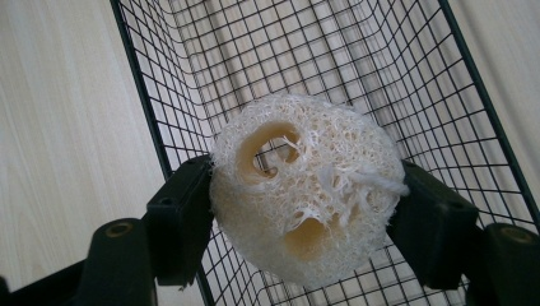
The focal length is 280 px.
the pale loofah sponge broader than 10 centimeters
no
How far does the pale loofah sponge lie from the point of view of this shot (cm)? Tell me briefly.
Somewhere near 7.9 centimeters.
what depth is the basket at
Measure in cm. Tell me briefly.
Maybe 19.9 centimeters.
Based on this photo, what's the distance between the pale loofah sponge at <305, 211> and the basket at <373, 54> (cm)? Tell me briefly.
Just about 16.2 centimeters.
